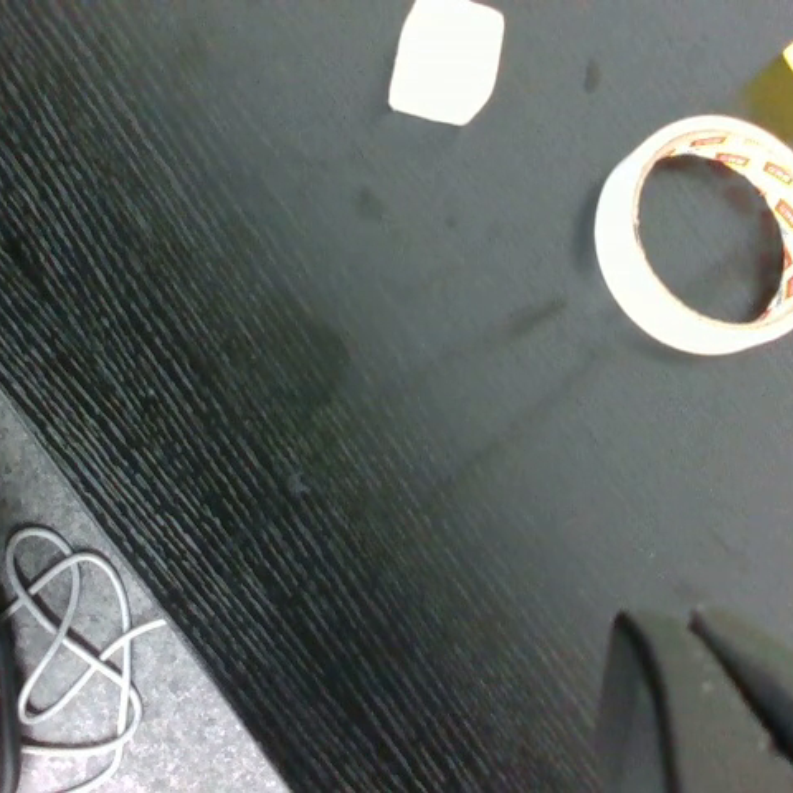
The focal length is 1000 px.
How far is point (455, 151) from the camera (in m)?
0.395
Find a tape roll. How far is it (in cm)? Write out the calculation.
Position in the image: (721, 139)
Edges: (704, 116), (704, 354)
Span in pixels = 354 - 116 = 238 px
True span ≈ 9.5 cm
Depth = focal length · true span / span in pixels = 1000 · 9.5 / 238 = 39.9 cm
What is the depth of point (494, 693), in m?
0.366
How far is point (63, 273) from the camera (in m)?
0.357
